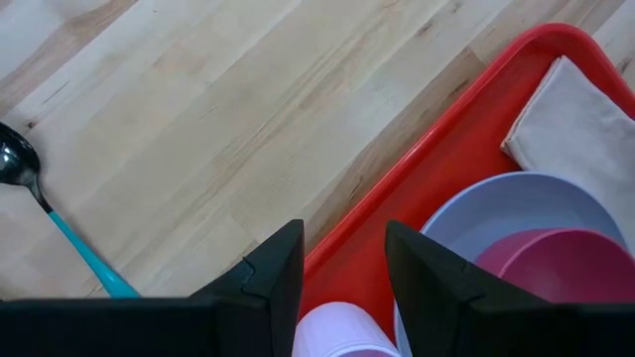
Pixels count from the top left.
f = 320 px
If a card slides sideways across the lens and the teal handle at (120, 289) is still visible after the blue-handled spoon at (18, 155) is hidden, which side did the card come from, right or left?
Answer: Left
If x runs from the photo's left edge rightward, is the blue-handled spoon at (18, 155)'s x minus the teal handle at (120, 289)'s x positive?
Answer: No
